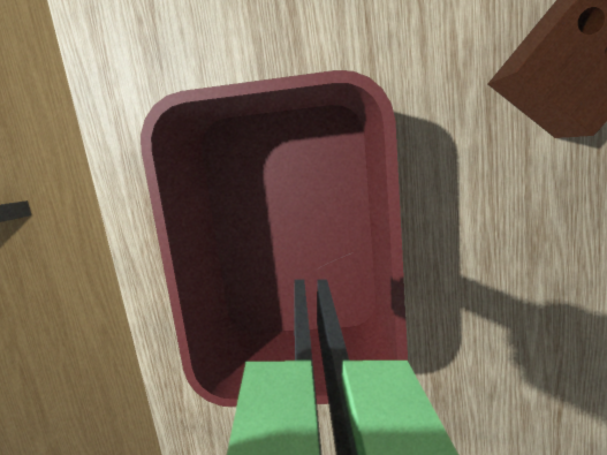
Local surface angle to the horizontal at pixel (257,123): 0°
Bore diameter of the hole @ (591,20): 1.5 centimeters
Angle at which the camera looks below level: 76°
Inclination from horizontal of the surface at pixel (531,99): 90°
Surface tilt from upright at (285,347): 0°
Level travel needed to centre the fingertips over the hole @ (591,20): 21.3 centimeters
